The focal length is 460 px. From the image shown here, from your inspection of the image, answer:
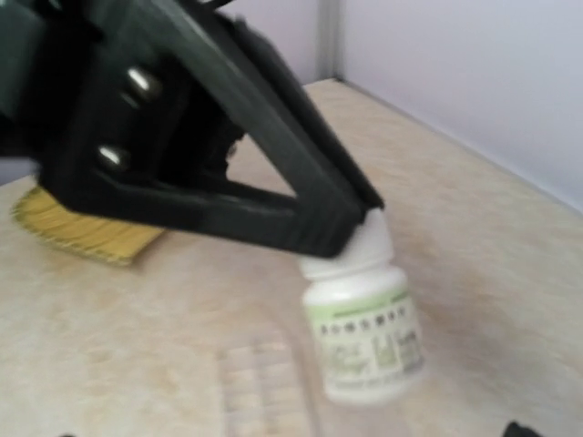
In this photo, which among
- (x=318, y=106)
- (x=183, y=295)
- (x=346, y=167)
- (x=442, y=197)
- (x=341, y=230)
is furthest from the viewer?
(x=318, y=106)

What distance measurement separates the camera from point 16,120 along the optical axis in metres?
0.107

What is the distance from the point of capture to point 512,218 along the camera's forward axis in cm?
54.4

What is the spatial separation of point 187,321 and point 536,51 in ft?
1.798

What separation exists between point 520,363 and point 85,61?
1.367 ft

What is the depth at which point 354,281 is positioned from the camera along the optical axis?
0.115m

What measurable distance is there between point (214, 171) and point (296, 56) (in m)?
0.795

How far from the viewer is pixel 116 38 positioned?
106 mm

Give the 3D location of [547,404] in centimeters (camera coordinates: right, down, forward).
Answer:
(22.3, 15.9, 35.0)

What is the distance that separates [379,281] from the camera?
114mm

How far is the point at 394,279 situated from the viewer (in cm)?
11.6

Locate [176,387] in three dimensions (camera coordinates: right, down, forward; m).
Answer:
(-0.095, 0.144, 0.379)

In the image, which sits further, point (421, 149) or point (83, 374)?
point (421, 149)

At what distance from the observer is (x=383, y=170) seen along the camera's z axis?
631 mm

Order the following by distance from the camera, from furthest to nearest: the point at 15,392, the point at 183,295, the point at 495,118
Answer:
the point at 495,118 > the point at 183,295 > the point at 15,392

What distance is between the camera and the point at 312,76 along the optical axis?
938 millimetres

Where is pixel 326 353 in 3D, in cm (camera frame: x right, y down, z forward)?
(1.0, 3.6, 12.0)

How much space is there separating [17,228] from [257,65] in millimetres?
544

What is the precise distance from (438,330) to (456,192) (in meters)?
0.233

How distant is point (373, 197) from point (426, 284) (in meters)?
0.365

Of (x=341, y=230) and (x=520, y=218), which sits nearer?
(x=341, y=230)

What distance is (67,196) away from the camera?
4.65 inches

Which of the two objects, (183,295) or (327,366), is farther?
(183,295)
